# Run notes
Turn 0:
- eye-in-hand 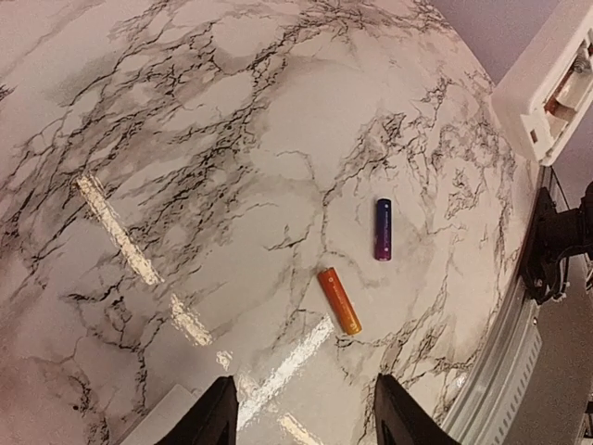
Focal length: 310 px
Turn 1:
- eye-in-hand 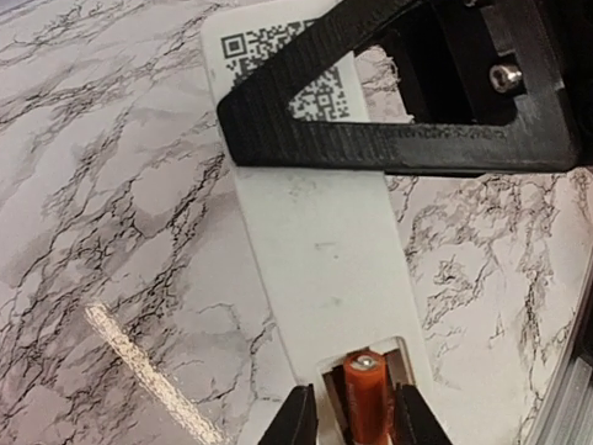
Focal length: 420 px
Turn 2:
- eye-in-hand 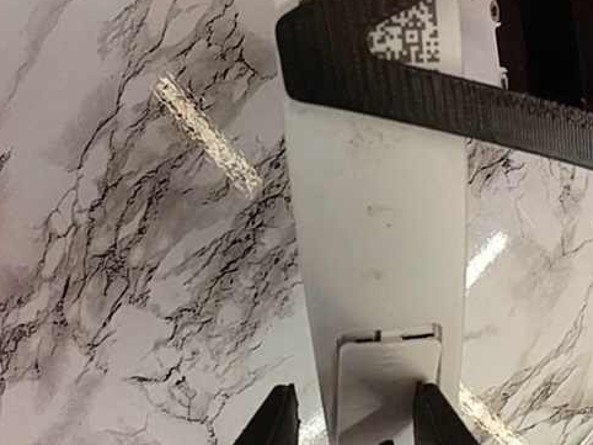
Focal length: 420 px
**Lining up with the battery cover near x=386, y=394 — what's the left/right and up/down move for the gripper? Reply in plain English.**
0.8 cm right and 0.3 cm up.

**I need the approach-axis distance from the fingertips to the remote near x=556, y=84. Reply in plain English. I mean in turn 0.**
2.9 cm ahead.

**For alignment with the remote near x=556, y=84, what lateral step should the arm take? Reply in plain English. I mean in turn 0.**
My estimate is 9.0 cm right.

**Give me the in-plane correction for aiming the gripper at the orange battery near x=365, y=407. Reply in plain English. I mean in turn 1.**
Jog 0.3 cm right and 0.1 cm down.

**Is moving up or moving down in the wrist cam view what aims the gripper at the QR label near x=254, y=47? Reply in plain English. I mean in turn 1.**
Move the hand up.

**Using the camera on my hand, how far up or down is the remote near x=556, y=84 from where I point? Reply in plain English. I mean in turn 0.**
That's 10.2 cm up, gripper frame.

